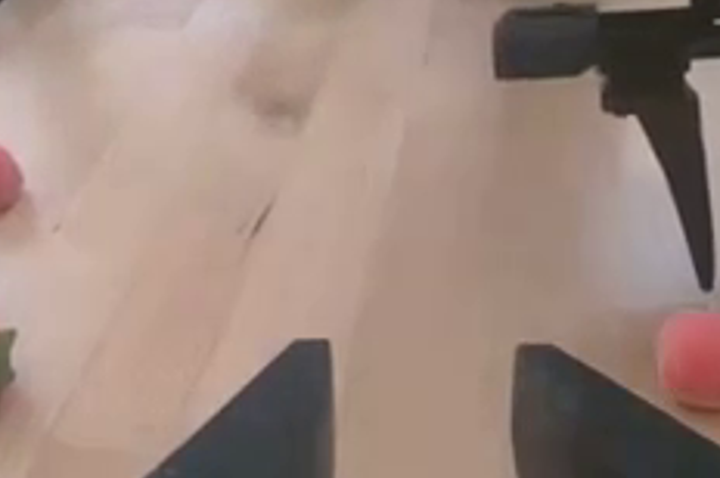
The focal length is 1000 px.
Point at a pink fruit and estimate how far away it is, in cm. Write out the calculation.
Position in the image: (712, 346)
Edge pixels: (712, 311), (712, 408)
Apparent size = 408 - 311 = 97 px
Physical size: about 2.9 cm
Distance = focal length * physical size / apparent size = 1000 * 2.9 / 97 = 29.9 cm
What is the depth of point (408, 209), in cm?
41.6
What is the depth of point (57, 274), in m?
0.407
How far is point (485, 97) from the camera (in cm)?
48.0
